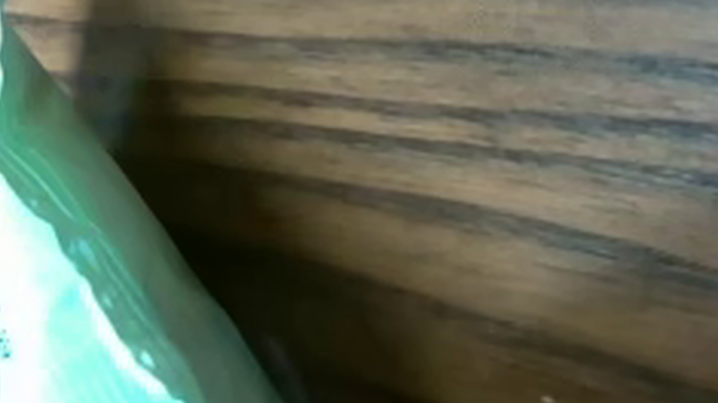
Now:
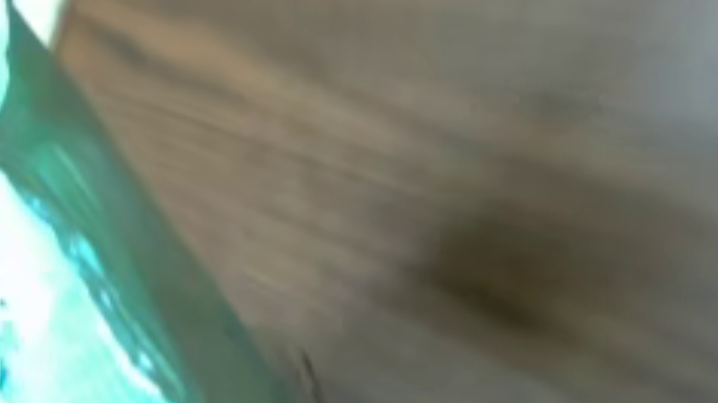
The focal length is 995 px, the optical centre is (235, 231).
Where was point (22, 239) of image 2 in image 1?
moved
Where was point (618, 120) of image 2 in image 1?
out of view
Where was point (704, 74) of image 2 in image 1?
out of view
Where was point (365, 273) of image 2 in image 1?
hidden
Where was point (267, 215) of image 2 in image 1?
out of view
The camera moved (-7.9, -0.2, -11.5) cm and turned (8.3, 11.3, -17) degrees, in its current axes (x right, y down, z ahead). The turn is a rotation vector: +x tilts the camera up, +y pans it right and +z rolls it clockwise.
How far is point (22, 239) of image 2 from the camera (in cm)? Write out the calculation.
Same point in image 1: it moved, so can't triangulate
Estimated depth ~ 8.4 cm
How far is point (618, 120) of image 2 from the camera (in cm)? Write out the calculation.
Same point in image 1: out of view, so can't triangulate
Estimated depth ~ 19.8 cm
